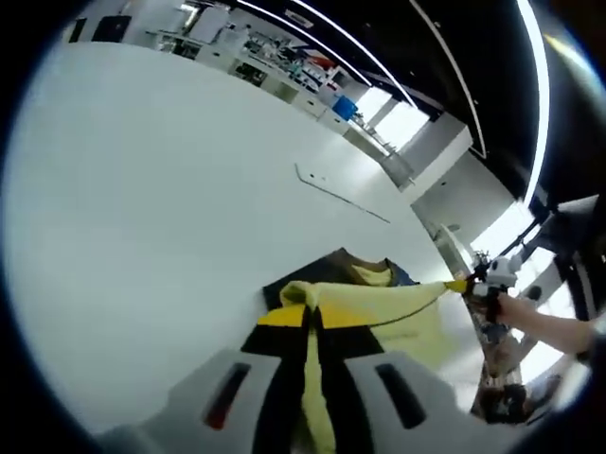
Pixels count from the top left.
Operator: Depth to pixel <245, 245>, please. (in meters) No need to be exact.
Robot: 0.18
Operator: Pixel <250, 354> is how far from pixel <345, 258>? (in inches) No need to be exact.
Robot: 8
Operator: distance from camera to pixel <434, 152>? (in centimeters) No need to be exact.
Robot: 354
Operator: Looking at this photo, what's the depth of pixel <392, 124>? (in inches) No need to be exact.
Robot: 201
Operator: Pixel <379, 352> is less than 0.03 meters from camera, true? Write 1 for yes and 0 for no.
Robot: 0
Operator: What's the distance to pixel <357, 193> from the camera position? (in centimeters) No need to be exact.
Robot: 48
